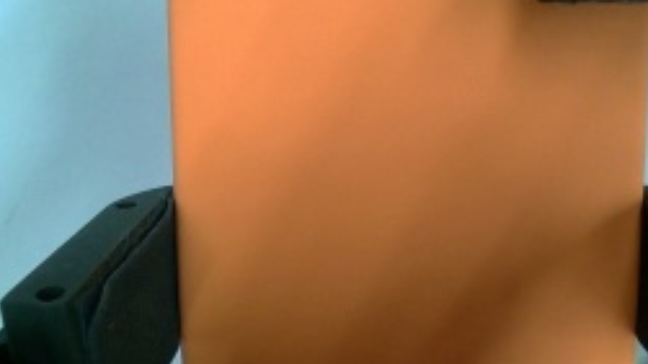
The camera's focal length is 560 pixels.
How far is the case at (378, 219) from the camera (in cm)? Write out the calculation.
Physical size ≈ 6.8 cm
Edge pixels: (179, 219), (638, 219)
Size in pixels = 638 - 179 = 459 px
Distance = focal length · physical size / size in pixels = 560 · 6.8 / 459 = 8.3 cm
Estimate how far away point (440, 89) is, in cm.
8.0
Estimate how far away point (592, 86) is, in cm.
8.0
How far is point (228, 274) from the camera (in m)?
0.08
